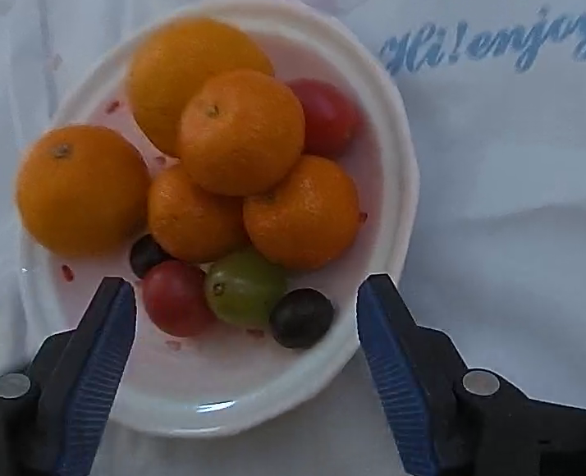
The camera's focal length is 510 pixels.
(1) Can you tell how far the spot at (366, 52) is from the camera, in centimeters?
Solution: 18.6 centimeters
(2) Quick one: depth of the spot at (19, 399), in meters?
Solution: 0.074 meters
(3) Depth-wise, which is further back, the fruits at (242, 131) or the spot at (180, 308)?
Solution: The spot at (180, 308)
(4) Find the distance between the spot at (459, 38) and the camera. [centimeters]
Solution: 18.3 centimeters
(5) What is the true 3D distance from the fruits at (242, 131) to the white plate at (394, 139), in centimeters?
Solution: 5.6 centimeters
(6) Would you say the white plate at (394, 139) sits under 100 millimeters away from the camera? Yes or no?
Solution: No
